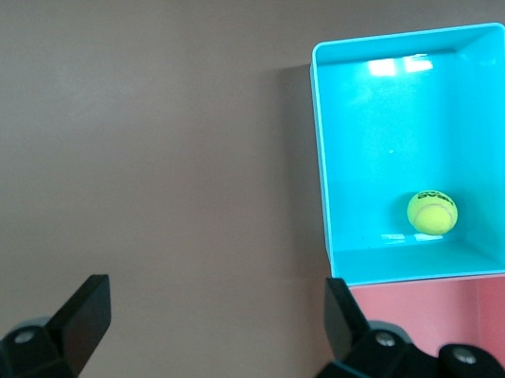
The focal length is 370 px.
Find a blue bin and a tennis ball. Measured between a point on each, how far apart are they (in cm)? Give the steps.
Blue bin: at (413, 106), depth ≈ 55.8 cm
Tennis ball: at (432, 210), depth ≈ 50.9 cm
Gap in the image plane ≈ 15.2 cm
Depth gap = 55.8 - 50.9 = 4.9 cm
Distance = √(gap in the image plane² + depth gap²) = √(15.2² + 4.9²) = 16.0 cm
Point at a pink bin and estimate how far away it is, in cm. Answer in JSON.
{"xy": [482, 311], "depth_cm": 56.2}
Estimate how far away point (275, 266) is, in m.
0.587
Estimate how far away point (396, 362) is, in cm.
9.6
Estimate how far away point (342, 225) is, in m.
0.577
